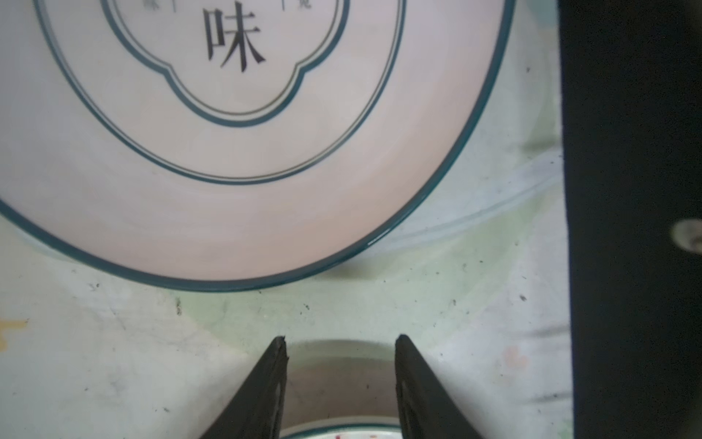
measured depth of pixel (x=325, y=288): 117 mm
sensor-to-pixel (x=561, y=163) distance: 112 mm
depth to pixel (x=174, y=401): 121 mm
distance from camera to pixel (x=392, y=45): 96 mm
camera depth of pixel (x=93, y=79): 92 mm
pixel (x=172, y=199) camera distance: 100 mm
pixel (x=468, y=57)–pixel (x=392, y=45) distance: 29 mm
